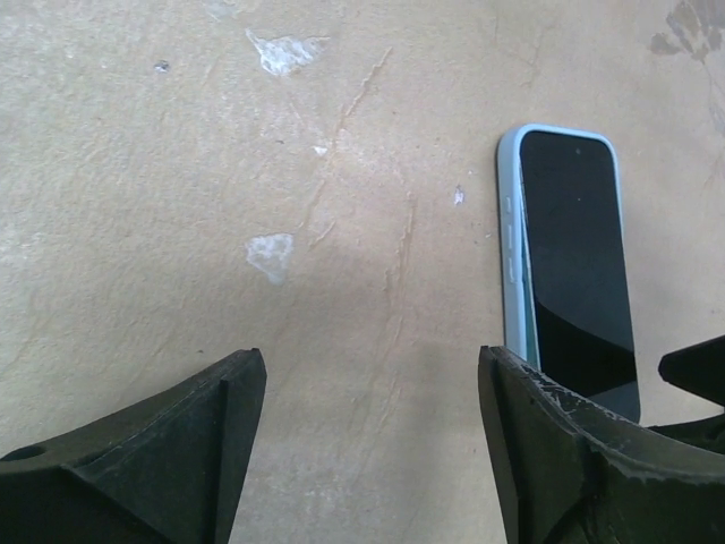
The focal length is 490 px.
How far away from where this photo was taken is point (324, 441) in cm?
17.3

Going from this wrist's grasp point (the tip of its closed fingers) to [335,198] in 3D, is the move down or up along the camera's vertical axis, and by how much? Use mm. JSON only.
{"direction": "up", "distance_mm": 53}

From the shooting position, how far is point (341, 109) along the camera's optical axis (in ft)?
0.591

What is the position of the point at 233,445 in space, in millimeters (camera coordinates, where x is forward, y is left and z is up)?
(124, 32, -44)

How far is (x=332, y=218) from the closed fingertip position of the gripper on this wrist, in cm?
5.6

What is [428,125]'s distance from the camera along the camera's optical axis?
19.9 centimetres

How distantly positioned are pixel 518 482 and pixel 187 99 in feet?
0.473

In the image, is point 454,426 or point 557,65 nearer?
point 454,426

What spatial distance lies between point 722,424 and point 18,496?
153mm

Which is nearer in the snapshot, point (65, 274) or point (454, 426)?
point (65, 274)

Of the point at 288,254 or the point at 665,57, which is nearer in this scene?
the point at 288,254

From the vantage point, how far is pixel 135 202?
0.484ft

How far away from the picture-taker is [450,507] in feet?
0.651

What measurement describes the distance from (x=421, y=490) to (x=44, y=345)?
0.459 feet

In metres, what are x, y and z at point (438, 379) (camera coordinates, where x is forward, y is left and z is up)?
(0.197, -0.032, -0.044)

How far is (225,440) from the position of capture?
0.392 ft

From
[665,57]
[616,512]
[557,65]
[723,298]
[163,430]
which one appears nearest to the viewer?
[616,512]

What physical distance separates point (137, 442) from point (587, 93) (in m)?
0.258

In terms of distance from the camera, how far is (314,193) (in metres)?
0.174

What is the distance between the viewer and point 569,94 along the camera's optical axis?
0.241 meters

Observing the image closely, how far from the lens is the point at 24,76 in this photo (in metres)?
0.136

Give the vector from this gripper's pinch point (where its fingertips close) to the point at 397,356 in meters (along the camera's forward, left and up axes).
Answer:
(0.040, -0.010, -0.006)

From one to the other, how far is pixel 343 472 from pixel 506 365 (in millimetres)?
83

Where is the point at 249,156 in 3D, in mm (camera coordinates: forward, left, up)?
(164, 37, 38)

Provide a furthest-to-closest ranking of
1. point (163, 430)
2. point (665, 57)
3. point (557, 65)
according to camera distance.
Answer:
point (665, 57)
point (557, 65)
point (163, 430)

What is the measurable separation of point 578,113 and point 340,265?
158mm

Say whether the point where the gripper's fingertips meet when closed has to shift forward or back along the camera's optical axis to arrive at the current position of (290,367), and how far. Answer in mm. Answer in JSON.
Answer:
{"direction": "forward", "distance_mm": 20}
